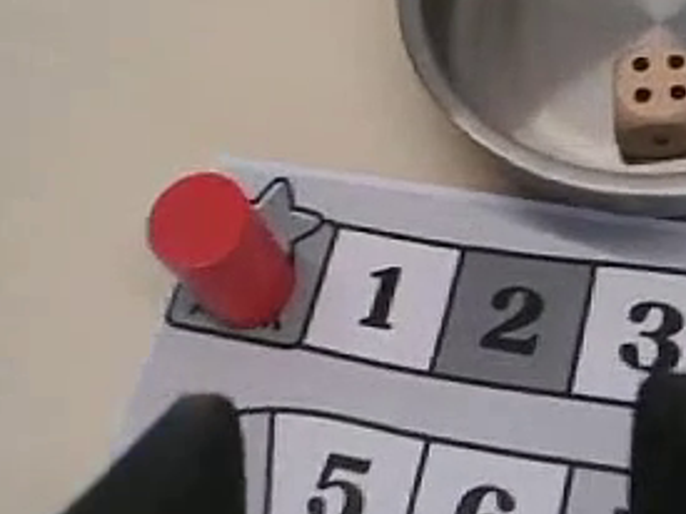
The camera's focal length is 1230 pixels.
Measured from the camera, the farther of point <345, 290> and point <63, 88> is point <63, 88>.
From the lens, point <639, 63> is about 0.409 m away.
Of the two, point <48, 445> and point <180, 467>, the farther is point <48, 445>.
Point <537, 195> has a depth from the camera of 0.425 m.
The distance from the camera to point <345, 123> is 0.457 m.
